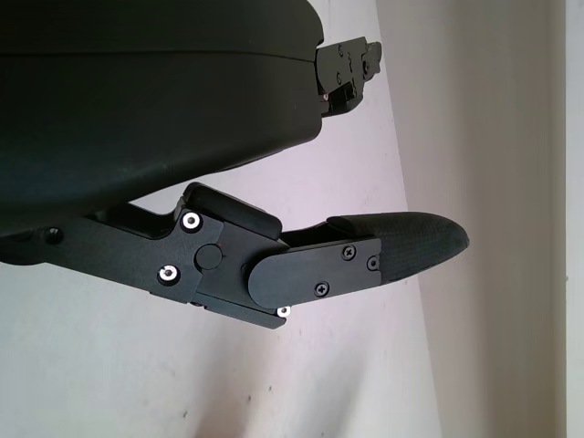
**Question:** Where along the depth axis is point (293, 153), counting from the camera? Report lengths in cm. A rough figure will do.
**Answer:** 25 cm from the camera.

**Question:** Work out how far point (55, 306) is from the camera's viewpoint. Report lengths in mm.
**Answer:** I'd say 131 mm.

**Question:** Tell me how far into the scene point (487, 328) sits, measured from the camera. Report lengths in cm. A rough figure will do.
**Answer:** It's roughly 43 cm from the lens.

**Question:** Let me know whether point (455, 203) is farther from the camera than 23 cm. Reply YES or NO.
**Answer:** YES

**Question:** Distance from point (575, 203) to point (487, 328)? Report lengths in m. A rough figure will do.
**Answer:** They're about 0.18 m apart.

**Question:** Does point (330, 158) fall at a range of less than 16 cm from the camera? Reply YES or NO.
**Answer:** NO

